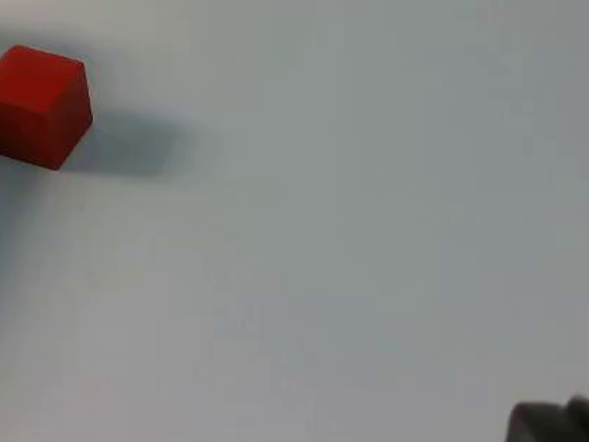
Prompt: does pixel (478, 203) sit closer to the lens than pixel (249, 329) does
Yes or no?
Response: No

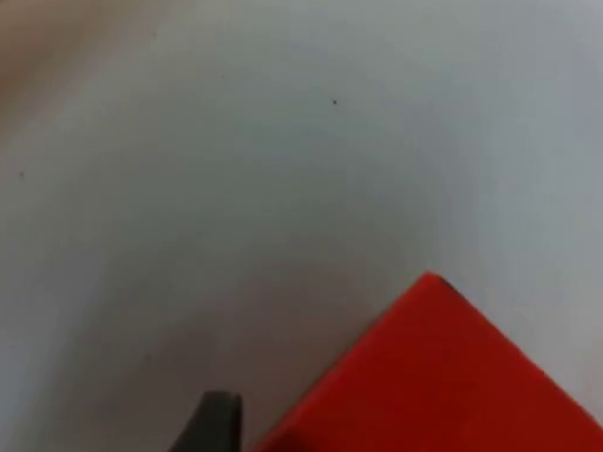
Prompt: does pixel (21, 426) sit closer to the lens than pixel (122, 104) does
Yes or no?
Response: Yes

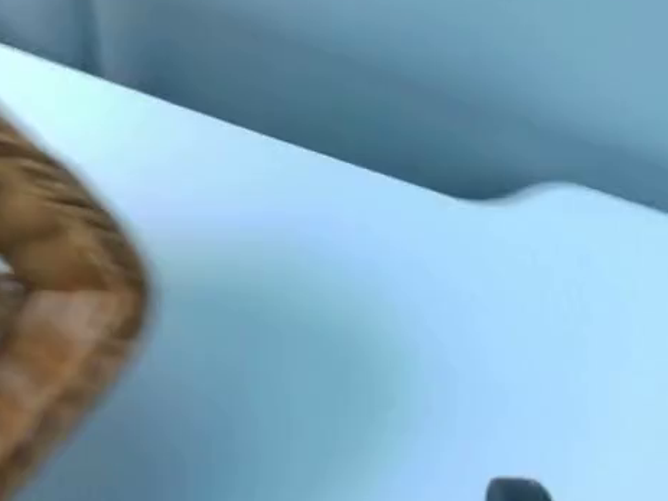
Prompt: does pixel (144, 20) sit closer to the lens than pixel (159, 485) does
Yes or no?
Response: No

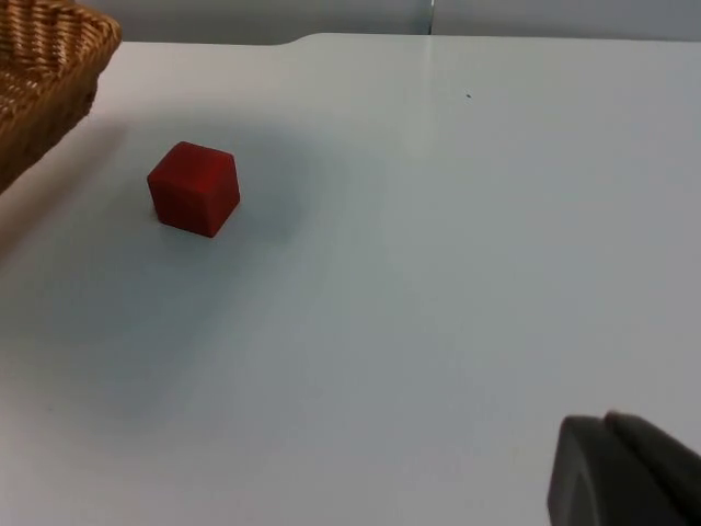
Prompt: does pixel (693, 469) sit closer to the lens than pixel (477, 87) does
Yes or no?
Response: Yes

